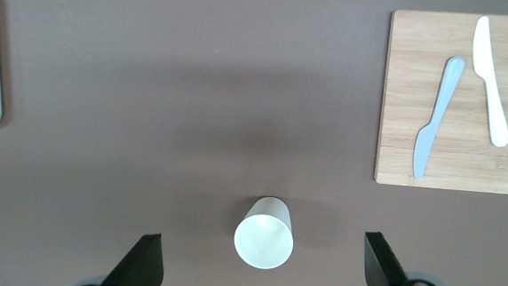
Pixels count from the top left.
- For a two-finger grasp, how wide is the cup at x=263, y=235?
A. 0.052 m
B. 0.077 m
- B
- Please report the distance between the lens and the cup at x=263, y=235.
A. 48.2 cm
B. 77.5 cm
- A
